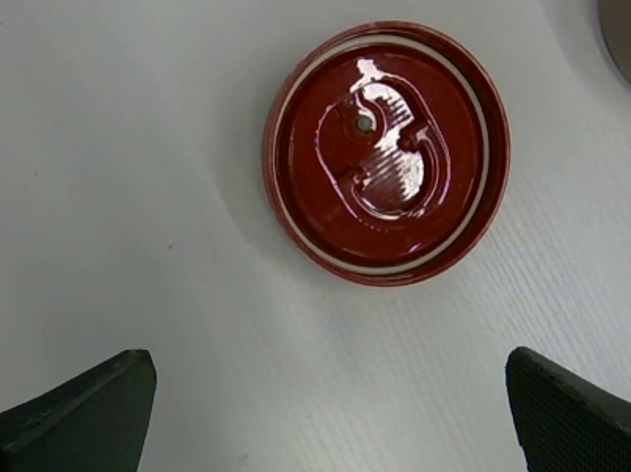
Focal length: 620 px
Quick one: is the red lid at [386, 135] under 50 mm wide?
No
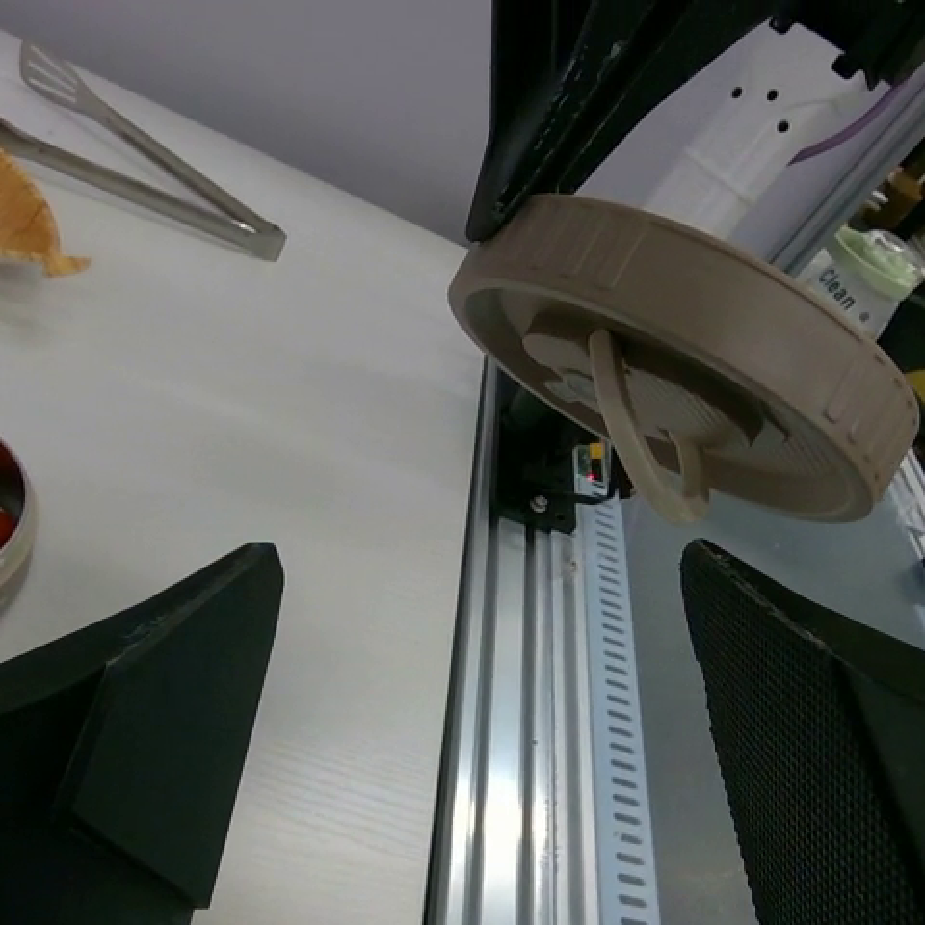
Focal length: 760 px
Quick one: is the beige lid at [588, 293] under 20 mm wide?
No
